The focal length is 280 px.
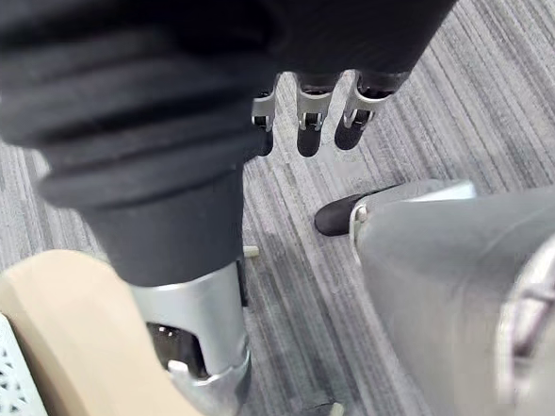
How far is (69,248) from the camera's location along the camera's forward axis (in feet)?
2.348

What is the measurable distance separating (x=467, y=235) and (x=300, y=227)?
443 millimetres

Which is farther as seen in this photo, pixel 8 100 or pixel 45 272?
pixel 45 272

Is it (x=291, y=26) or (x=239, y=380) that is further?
(x=239, y=380)

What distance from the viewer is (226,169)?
5.4 cm

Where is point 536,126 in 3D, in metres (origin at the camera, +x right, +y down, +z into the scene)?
(0.455, -0.142, 0.523)

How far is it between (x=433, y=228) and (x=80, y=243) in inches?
31.72

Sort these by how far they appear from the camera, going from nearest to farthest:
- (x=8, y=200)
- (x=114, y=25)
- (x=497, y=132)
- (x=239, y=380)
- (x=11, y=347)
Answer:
(x=114, y=25), (x=239, y=380), (x=11, y=347), (x=497, y=132), (x=8, y=200)

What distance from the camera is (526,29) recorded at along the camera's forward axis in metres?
0.547

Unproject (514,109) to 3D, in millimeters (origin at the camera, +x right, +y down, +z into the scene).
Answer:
(423, -175, 535)

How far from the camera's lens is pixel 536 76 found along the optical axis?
533 millimetres

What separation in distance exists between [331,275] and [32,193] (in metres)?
0.835

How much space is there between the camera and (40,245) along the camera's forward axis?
74.3cm

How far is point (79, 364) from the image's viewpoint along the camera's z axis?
196 millimetres

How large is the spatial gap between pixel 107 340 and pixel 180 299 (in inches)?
7.26

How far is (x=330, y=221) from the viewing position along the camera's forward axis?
53.7 cm

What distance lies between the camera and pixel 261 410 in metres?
0.560

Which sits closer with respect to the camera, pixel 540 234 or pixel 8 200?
pixel 540 234

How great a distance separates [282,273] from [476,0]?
65.0 centimetres

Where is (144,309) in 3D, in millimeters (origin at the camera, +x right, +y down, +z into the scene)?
(-30, 23, 62)

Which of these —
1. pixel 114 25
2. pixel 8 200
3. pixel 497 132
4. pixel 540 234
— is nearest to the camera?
pixel 114 25

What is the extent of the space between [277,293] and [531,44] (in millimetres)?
663

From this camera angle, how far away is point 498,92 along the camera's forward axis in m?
0.544
